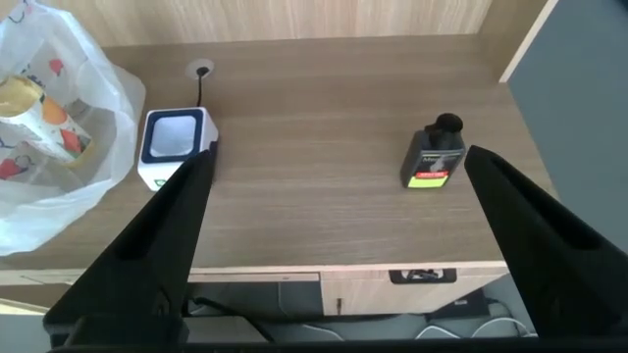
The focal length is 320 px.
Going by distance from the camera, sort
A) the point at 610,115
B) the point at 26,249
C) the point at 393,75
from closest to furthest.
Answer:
the point at 26,249 < the point at 393,75 < the point at 610,115

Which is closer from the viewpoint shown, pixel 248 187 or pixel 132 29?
pixel 248 187

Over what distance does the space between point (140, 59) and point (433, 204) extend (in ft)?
2.07

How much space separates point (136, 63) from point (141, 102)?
0.15 meters

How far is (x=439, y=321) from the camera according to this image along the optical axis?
104.2 centimetres

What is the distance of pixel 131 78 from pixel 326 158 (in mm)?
374

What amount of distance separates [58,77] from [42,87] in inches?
1.51

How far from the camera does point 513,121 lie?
0.55 meters

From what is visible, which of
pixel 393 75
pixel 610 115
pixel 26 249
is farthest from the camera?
pixel 610 115

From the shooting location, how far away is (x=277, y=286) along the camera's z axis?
1105mm

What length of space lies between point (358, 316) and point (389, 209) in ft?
2.35

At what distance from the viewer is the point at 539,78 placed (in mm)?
1594

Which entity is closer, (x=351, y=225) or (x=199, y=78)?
(x=351, y=225)

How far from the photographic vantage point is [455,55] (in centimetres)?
63.3

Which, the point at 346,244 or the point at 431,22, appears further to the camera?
the point at 431,22

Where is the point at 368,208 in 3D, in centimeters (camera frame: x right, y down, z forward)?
(8.3, 4.8, 46.8)

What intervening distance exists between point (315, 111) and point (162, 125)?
250 millimetres

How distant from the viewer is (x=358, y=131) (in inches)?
21.36

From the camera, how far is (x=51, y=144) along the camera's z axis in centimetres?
47.9

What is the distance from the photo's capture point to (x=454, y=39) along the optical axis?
2.156 feet

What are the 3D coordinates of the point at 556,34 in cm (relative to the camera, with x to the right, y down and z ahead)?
(135.5, -77.8, 175.3)

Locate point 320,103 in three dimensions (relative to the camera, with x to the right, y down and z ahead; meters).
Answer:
(0.016, -0.130, 0.580)

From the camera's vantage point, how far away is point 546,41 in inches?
68.05
